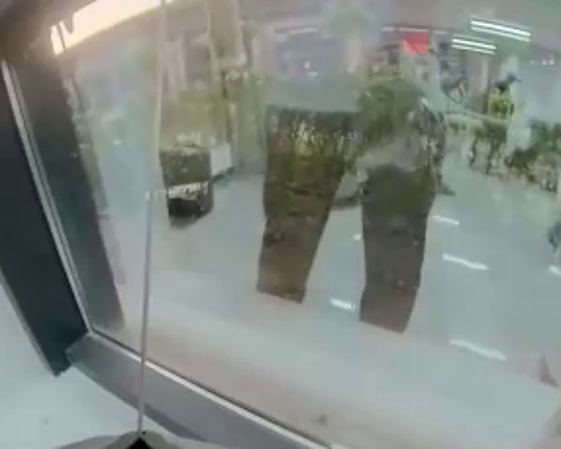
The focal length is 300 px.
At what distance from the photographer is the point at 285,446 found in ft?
1.33

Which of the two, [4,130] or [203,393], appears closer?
[4,130]

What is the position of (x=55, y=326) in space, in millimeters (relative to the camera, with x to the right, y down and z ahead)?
(-427, 194, 440)

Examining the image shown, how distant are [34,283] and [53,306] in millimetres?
70

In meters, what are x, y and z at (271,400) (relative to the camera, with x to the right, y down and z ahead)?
(0.004, 0.286, 0.455)

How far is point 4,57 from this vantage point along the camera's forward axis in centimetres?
29.5

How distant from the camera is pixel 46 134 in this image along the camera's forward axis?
1.235ft

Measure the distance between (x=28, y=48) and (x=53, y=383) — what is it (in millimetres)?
647

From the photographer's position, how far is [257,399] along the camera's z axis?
459 millimetres

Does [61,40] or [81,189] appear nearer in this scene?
[61,40]

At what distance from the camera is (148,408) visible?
1.320 ft

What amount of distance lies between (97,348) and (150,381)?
15.2 centimetres

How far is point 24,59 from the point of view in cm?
32.0

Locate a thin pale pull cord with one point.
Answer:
(157, 175)

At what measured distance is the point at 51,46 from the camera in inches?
13.54

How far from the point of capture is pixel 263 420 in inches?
17.04

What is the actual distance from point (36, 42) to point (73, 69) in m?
0.08
